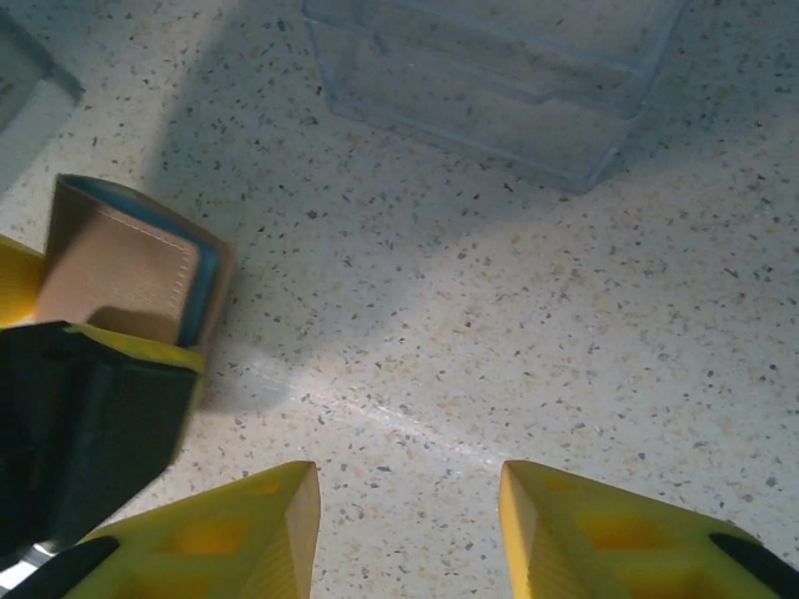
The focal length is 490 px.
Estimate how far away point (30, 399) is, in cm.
11.3
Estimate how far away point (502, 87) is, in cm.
17.9
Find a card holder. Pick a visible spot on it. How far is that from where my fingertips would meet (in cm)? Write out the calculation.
Where the fingertips would meet: pixel (408, 486), depth ≈ 9.3 cm
Card holder: pixel (131, 268), depth ≈ 17.2 cm
Ahead = object depth - fingertip depth = 17.2 - 9.3 = 7.9 cm
Right of the fingertips ≈ -9.7 cm
Down from the fingertips ≈ -4.7 cm
Straight-line distance = √(ahead² + right² + down²) = √(7.9² + (-9.7)² + (-4.7)²) = 13.4 cm
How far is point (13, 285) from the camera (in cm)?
18.4
